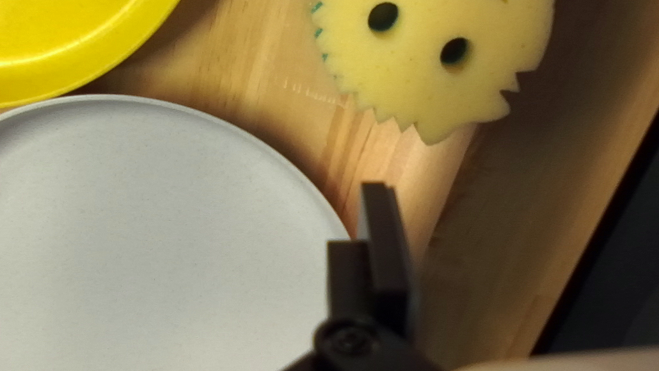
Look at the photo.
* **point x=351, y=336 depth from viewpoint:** 0.104m.
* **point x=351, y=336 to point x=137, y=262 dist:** 0.285m.
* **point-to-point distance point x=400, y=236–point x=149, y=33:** 0.209m.
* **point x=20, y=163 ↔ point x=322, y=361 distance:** 0.291m.
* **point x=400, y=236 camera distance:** 0.124m.
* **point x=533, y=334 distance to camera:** 0.401m.
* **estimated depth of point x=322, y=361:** 0.099m.
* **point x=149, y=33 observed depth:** 0.296m.
